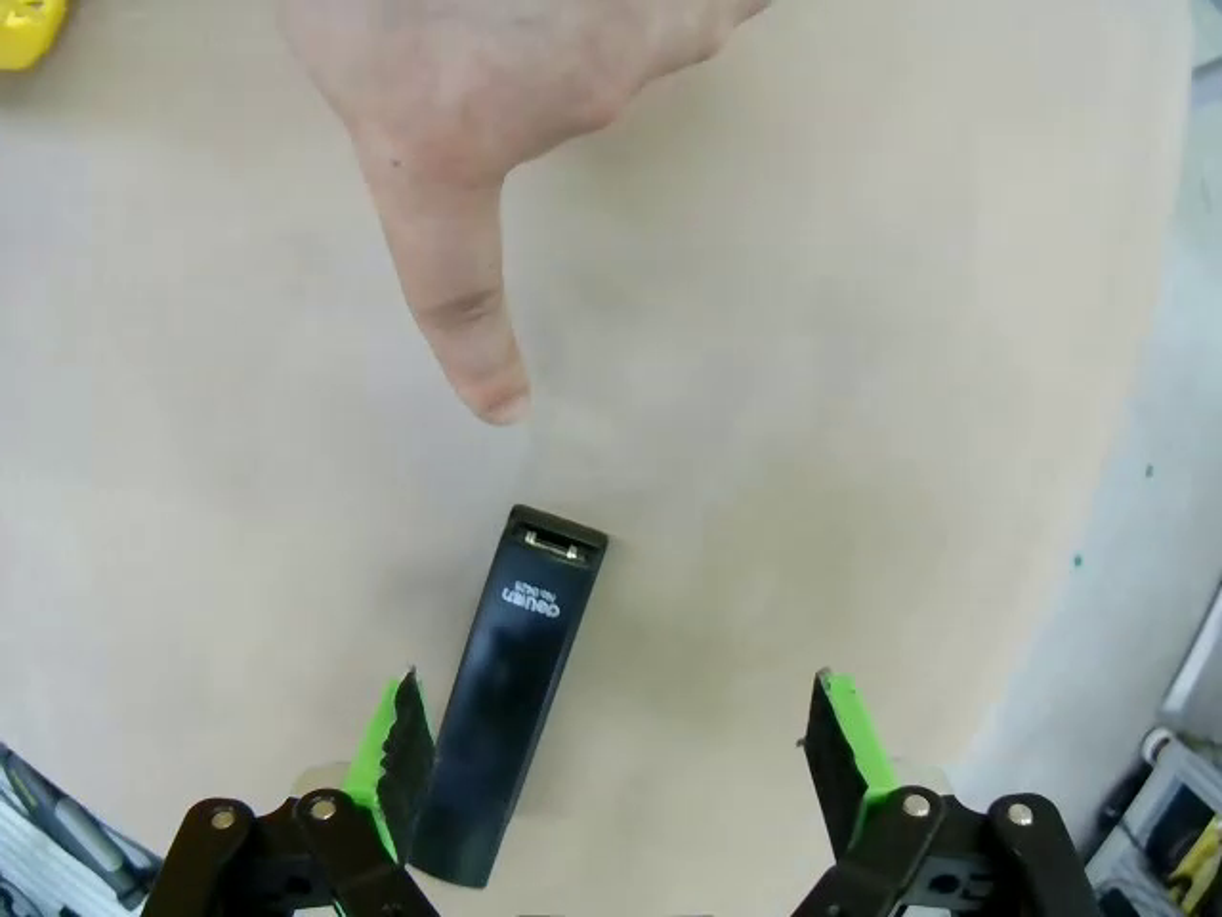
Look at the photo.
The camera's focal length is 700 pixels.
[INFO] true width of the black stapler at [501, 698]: 27 millimeters
